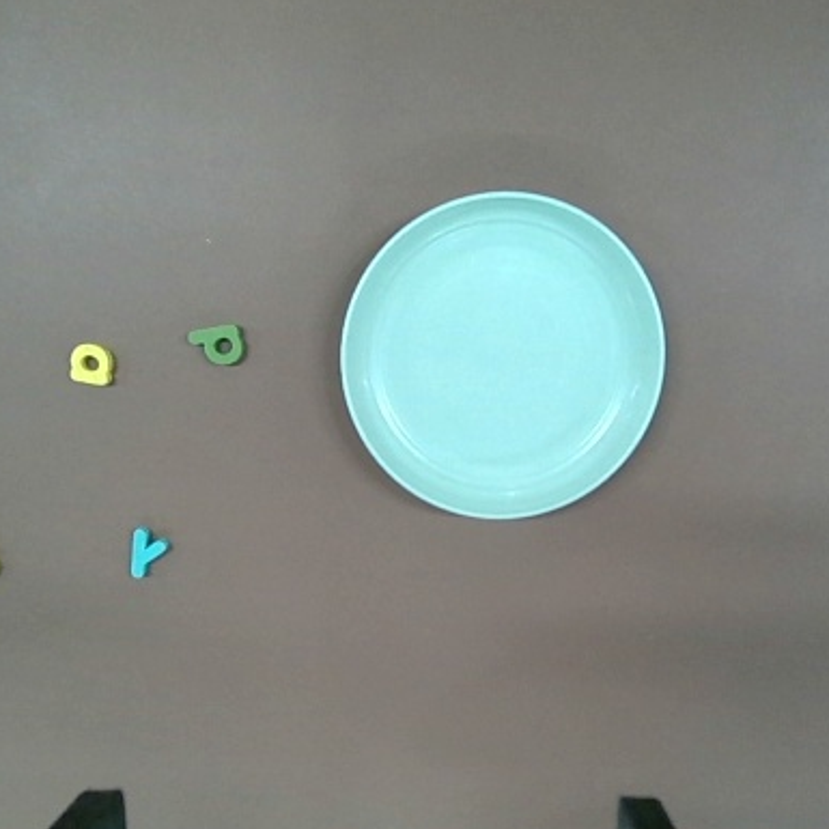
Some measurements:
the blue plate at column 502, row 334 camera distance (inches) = 20.8
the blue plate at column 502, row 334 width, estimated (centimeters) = 19.7
